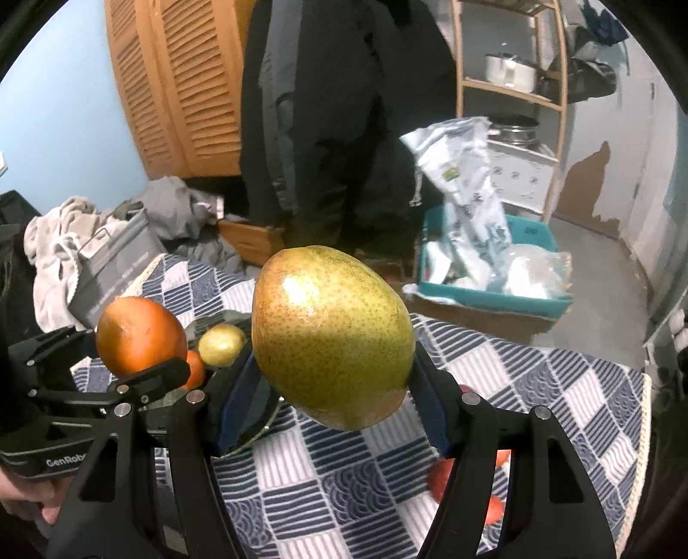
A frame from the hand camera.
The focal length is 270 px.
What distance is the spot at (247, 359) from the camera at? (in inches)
3.8

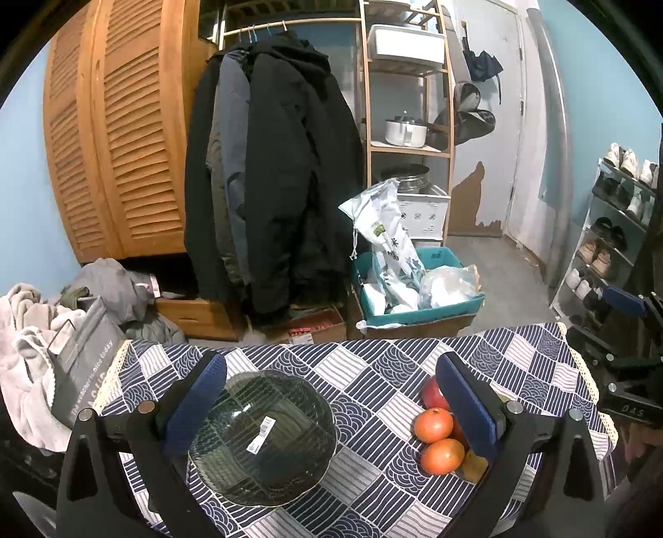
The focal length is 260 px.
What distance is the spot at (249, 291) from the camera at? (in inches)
28.2

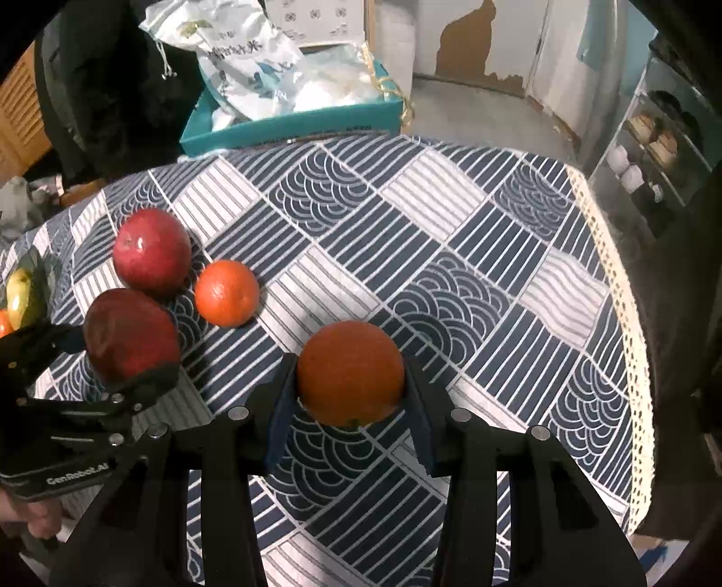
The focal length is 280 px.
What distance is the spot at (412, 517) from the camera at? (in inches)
5.0

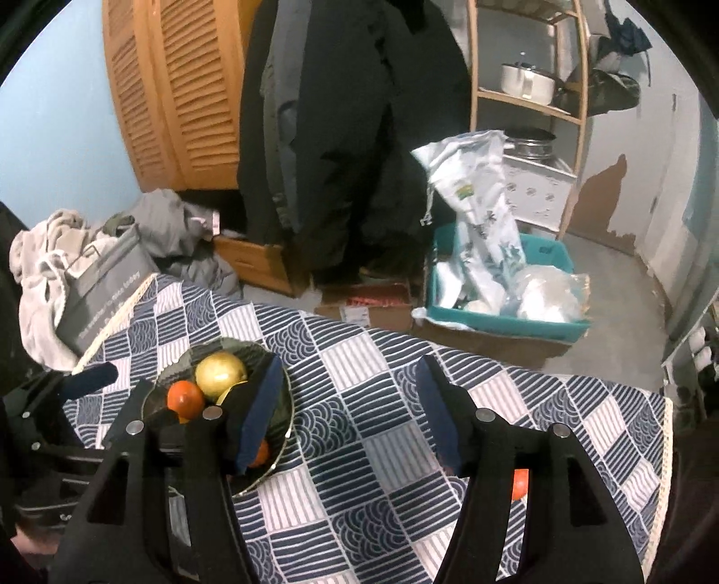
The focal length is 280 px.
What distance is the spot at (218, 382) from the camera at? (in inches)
12.9

